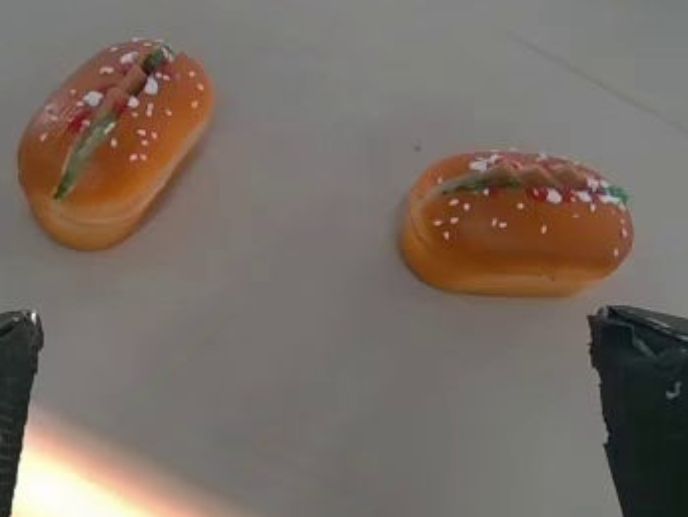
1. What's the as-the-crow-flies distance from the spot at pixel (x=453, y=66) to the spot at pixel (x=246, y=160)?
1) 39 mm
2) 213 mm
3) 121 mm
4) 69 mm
3) 121 mm
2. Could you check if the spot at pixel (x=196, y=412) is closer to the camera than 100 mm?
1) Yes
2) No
2) No
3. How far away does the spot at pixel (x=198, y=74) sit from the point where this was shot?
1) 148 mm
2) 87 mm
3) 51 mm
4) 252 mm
4) 252 mm
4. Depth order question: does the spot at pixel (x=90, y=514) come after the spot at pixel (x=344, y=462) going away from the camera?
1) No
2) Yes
1) No
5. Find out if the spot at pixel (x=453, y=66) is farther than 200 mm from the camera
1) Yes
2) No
1) Yes
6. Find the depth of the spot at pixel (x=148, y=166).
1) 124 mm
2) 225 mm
2) 225 mm
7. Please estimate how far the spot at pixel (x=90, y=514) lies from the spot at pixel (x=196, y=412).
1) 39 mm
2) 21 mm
1) 39 mm
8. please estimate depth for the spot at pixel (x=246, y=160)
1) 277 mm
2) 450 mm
1) 277 mm
